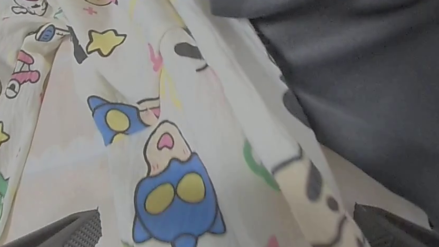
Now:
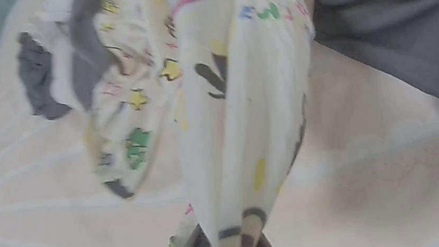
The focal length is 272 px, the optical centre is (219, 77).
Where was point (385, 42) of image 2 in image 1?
[326, 90]
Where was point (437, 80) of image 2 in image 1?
[419, 165]
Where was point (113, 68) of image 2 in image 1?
out of view
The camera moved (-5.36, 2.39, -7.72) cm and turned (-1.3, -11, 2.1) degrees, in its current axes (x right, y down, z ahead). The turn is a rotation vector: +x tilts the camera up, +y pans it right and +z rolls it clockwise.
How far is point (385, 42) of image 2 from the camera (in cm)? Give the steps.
In image 1: (326, 90)
Lens distortion: too large to triangulate
Estimated depth ~ 16.6 cm
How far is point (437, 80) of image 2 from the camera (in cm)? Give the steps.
In image 1: (419, 165)
Lens distortion: too large to triangulate
Estimated depth ~ 14.2 cm
